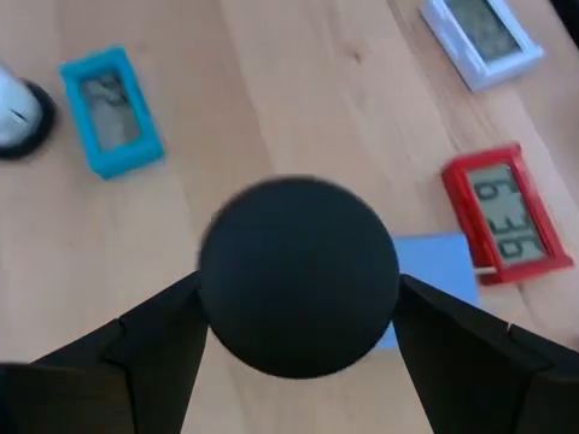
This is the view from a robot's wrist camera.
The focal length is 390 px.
Using the white clock at (491, 48) as the anchor, which vertical direction in the image is the red clock at (502, 212)? Answer up or down.

Down.

Assuming the fingertips can cover 10 inches in a straight line, is the blue clock at (112, 118) too far for them to reach? True or false?

False.

Quick question: does the red clock at (502, 212) need to move left to line up with the motionless gripper? True or false?

True.

Tell me whether the blue clock at (112, 118) is left or right of the white clock at (491, 48) in the image.

Left.

If the camera-carrying gripper advances 2 inches, do the fingertips stop short of the point even with the red clock at (502, 212)? True or false?

True.

